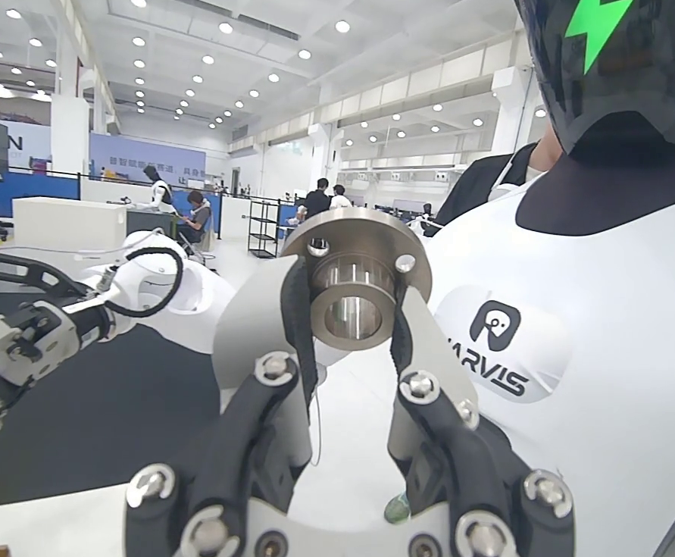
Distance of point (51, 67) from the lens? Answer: 6.61 m
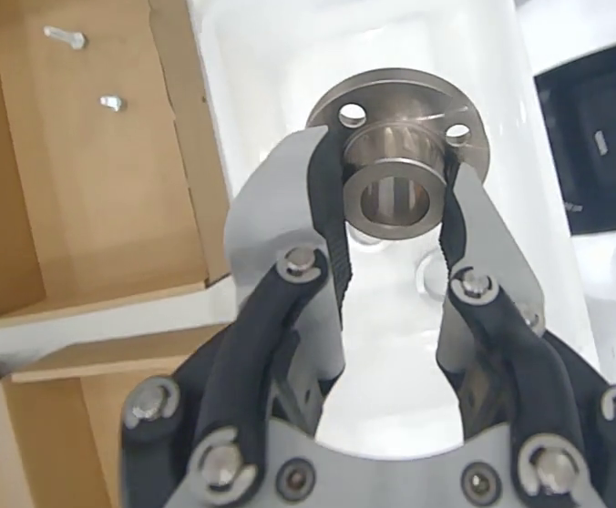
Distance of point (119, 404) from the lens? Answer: 0.47 m
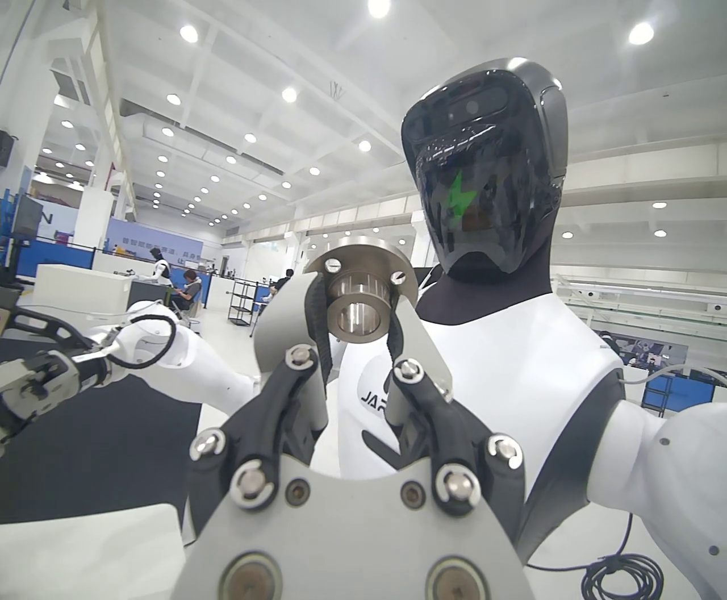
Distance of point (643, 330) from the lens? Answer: 5.88 m
